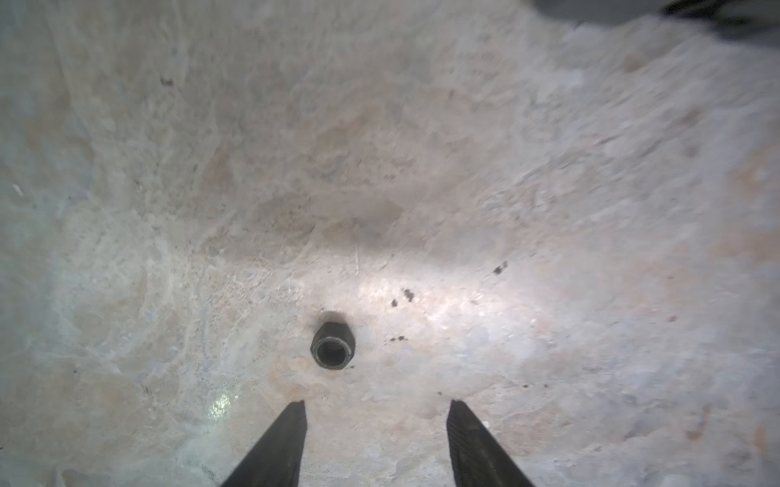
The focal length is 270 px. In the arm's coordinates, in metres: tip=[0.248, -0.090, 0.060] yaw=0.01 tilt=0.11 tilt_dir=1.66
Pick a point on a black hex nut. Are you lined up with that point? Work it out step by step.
Black hex nut: at (334, 340)
Spot straight below the gripper: (374, 320)
Gap right in the picture ≈ -0.021 m
Gap up in the picture ≈ -0.004 m
Picture right, in the arm's axes = (cos(yaw), sin(yaw)) = (cos(0.01), sin(0.01)) = (1.000, 0.010)
Picture up, in the arm's axes = (-sin(yaw), cos(yaw)) = (-0.010, 1.000)
Move = gap right * picture right + gap up * picture up = -0.021 * (1.000, 0.010) + (-0.004) * (-0.010, 1.000) = (-0.021, -0.004) m
New position = tip + move = (0.248, -0.090) + (-0.021, -0.004) = (0.227, -0.094) m
Length of the move = sqrt((-0.021)^2 + (-0.004)^2) = 0.021 m
Lined up (within 0.02 m)? 0.021 >= 0.02, so no
